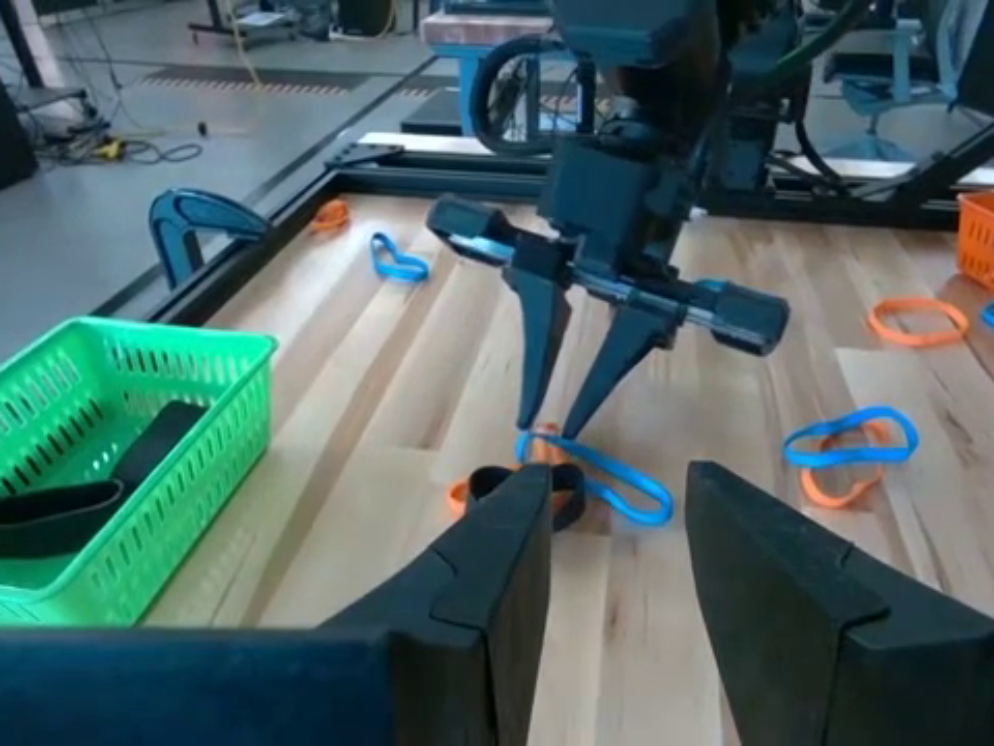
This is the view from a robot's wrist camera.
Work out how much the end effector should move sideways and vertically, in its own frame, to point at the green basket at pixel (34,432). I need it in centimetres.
It's 25.7 cm to the left and 7.3 cm down.
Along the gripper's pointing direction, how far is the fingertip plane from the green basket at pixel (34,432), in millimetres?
The green basket at pixel (34,432): 183 mm.
